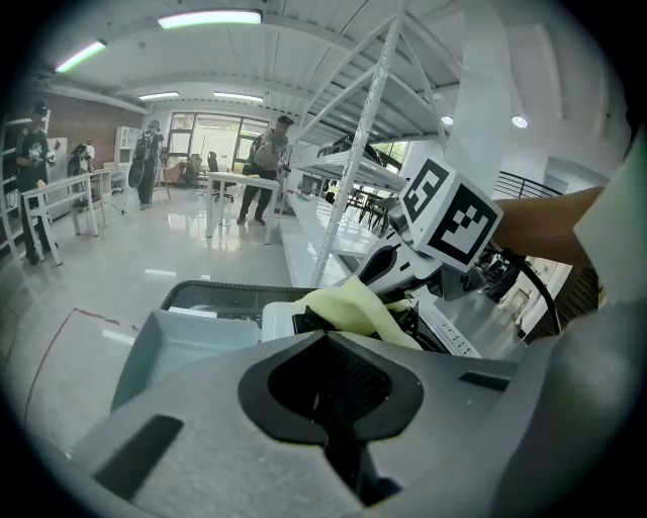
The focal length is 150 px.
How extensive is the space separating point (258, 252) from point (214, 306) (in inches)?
59.65

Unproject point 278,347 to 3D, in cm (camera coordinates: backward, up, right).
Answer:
(-7.5, -5.1, -2.4)

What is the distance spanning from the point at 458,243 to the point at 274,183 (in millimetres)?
1921

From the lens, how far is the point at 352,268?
5.082ft

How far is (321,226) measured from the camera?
104.6 cm

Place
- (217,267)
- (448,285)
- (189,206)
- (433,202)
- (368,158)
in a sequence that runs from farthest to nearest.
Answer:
1. (189,206)
2. (217,267)
3. (368,158)
4. (448,285)
5. (433,202)

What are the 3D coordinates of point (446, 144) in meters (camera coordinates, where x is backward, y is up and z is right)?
(-0.533, 0.560, 0.625)

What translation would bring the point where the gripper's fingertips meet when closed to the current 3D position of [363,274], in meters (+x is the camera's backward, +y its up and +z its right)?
(-0.101, 0.026, 0.051)

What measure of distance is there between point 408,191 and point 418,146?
737.3cm

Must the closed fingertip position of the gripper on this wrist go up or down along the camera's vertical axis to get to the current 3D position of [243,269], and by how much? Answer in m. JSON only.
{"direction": "down", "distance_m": 0.082}

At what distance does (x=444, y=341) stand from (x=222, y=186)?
97.41 inches

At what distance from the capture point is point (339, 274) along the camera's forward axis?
144.5 cm

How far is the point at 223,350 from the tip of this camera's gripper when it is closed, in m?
0.17

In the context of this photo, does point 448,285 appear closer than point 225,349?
Yes

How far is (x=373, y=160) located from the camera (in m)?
0.94

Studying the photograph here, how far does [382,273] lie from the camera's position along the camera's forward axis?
0.18 m

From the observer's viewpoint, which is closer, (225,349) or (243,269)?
(225,349)

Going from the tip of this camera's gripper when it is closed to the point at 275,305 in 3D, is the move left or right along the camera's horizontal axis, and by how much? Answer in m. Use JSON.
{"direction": "left", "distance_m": 0.067}

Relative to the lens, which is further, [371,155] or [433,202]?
[371,155]

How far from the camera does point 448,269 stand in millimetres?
114

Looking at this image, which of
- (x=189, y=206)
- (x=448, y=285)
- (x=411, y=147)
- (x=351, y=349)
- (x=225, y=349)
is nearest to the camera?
(x=351, y=349)

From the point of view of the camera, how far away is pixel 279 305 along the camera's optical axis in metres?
0.19

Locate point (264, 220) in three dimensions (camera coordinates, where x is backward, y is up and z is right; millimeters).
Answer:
(-2526, 616, -1003)

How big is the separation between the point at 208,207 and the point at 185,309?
1.79 m

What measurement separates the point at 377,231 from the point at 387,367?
146.45 inches

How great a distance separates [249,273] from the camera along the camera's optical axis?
131.7cm

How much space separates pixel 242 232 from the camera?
6.563ft
